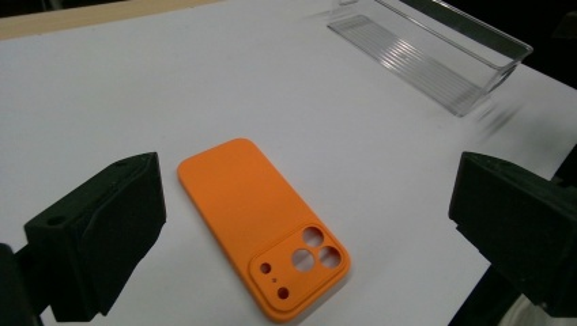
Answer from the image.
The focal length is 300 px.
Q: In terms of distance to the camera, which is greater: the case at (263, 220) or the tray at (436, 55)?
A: tray
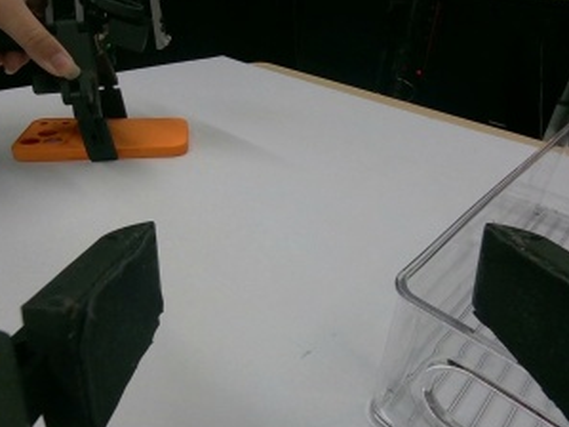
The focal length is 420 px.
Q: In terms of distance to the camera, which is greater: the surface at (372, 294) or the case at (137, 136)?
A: case at (137, 136)
